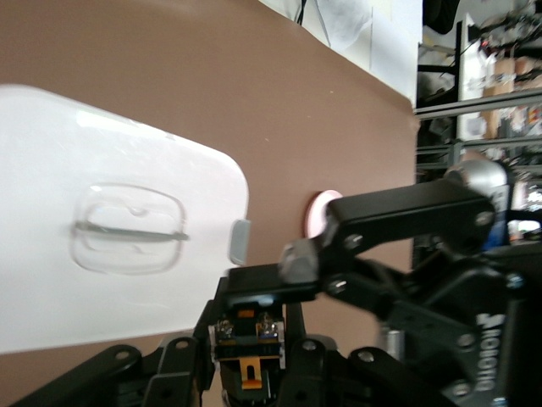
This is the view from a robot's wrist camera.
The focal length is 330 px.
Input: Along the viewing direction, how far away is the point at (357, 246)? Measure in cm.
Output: Around 13.4 cm.
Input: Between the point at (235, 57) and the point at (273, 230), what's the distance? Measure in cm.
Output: It comes to 36.9 cm.
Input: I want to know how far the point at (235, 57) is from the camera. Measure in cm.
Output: About 64.3 cm.
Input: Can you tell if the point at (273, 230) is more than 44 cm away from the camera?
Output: yes
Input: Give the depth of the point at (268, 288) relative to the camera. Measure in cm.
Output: The camera is 13.3 cm from the point at (268, 288).
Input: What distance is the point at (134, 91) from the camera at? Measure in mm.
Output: It's about 504 mm away.
